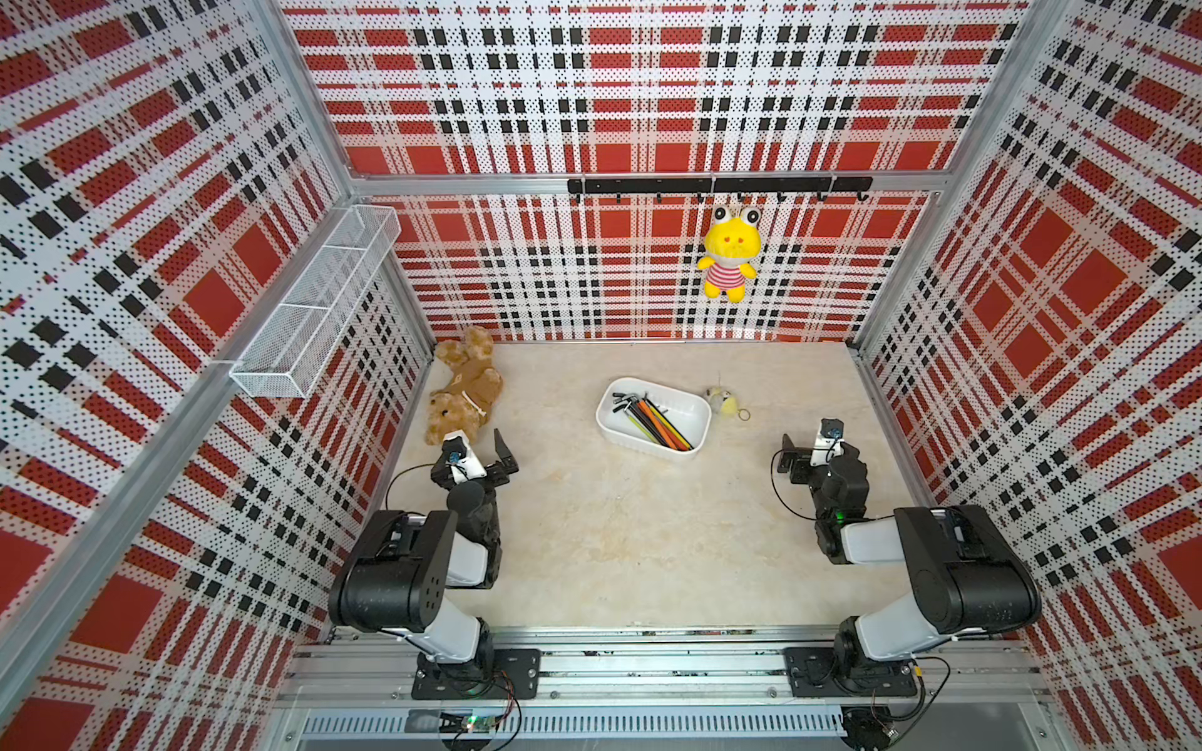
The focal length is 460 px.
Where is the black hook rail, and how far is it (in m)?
(699, 186), 0.905 m
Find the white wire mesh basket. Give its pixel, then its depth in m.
(284, 360), 0.695 m
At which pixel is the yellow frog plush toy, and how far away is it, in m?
(732, 240), 0.930 m
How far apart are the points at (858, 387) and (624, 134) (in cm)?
81.4
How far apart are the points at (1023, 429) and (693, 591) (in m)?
0.631
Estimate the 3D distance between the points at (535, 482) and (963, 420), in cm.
88.0
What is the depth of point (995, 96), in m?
0.793
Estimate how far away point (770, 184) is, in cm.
90.5
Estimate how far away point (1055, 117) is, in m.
0.717
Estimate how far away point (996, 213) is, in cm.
82.8
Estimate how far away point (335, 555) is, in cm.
88.8
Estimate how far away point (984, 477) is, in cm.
86.1
